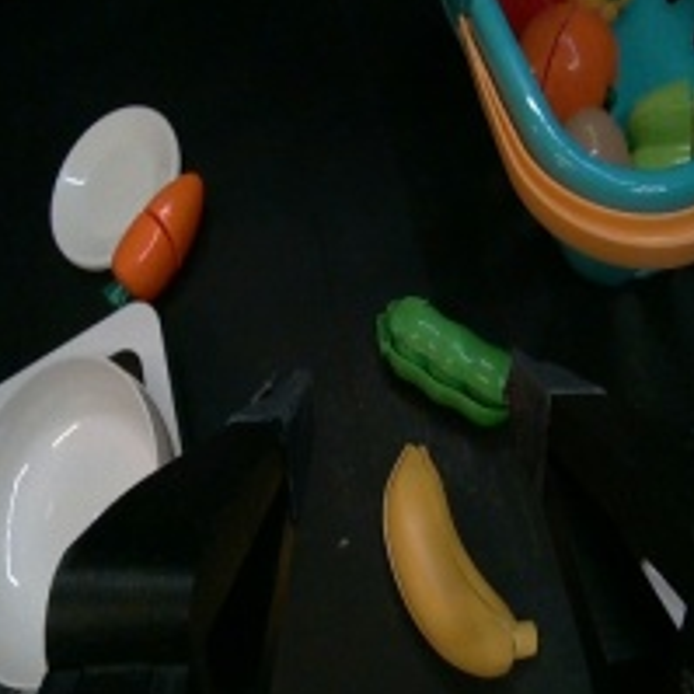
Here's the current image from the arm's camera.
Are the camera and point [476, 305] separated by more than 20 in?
no

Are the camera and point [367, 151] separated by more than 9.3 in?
yes

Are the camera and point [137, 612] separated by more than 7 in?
no

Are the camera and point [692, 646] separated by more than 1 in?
yes

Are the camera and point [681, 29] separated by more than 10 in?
yes

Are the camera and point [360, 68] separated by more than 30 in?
no

